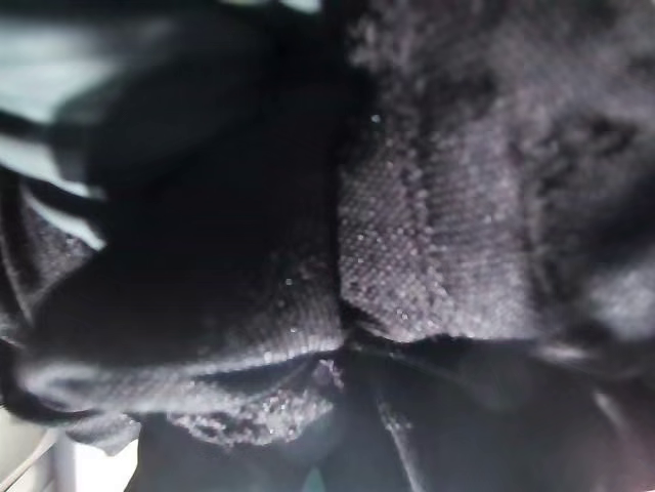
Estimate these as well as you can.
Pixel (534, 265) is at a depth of 5 cm.
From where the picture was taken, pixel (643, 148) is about 5 cm away.
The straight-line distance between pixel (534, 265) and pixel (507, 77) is 3 cm.
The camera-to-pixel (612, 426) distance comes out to 7 cm.
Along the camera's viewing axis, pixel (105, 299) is 6 cm out.
